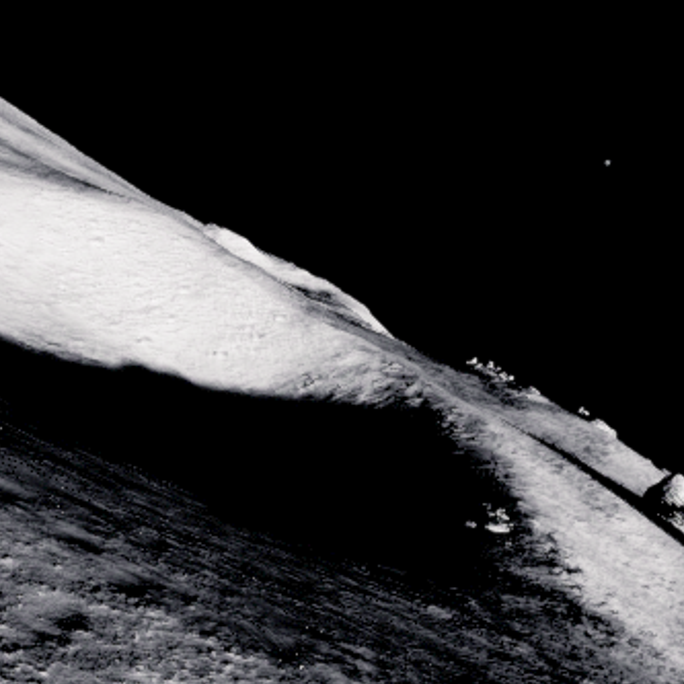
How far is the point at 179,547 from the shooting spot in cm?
1068

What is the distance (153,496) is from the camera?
45.5ft

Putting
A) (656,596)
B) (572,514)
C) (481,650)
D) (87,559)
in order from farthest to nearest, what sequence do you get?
(572,514), (656,596), (481,650), (87,559)

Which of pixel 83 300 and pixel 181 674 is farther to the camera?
pixel 83 300

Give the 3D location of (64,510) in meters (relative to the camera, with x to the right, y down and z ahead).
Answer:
(-3.82, 2.43, 9.15)

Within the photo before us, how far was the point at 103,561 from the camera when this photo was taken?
795cm

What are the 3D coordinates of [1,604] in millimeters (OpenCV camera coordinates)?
(-3102, 2449, 5900)

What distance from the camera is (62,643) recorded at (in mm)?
5799

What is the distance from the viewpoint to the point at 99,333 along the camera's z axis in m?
81.1

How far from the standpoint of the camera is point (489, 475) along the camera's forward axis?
209 ft

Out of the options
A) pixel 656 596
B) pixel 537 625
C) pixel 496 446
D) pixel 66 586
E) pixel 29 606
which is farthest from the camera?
pixel 496 446

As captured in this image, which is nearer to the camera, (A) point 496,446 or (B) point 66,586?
(B) point 66,586

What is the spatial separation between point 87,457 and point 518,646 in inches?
588

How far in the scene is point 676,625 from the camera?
2038 inches

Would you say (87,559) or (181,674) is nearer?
(181,674)

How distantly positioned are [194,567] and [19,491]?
2710mm

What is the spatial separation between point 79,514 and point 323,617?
4636 mm

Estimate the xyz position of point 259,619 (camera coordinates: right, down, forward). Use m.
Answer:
(-1.19, 4.10, 9.12)

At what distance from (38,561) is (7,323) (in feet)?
240

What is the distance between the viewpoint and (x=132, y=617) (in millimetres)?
6907

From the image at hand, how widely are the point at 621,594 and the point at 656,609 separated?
318 inches

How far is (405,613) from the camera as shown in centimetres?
1611

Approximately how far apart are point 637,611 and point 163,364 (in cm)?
5920
